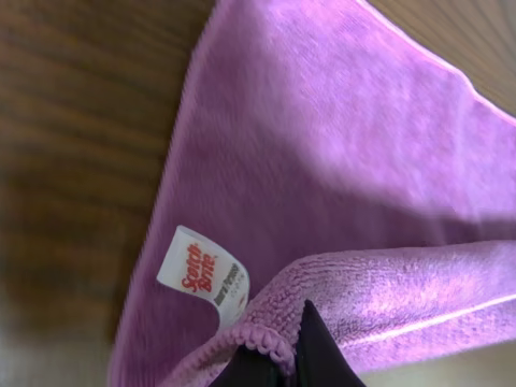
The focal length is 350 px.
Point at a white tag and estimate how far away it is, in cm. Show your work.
Position in the image: (201, 270)
Edge pixels: (191, 294), (225, 250)
Size in the image = sqrt((225 - 191)**2 + (294 - 250)**2) = 56 px
Actual size ~ 2.1 cm
Depth = focal length * actual size / size in the image = 350 * 2.1 / 56 = 13.1 cm
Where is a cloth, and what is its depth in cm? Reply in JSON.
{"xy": [346, 152], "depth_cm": 18.2}
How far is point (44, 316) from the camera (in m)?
0.110
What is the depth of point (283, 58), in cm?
15.7
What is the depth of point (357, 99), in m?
0.184
